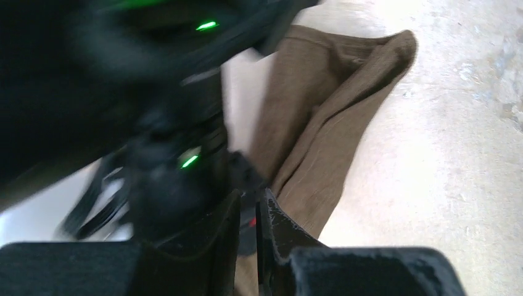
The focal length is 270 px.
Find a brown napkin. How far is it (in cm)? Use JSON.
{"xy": [337, 74], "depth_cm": 22.2}
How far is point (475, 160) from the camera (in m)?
0.214
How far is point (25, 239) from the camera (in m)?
0.286
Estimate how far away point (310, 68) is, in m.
0.222
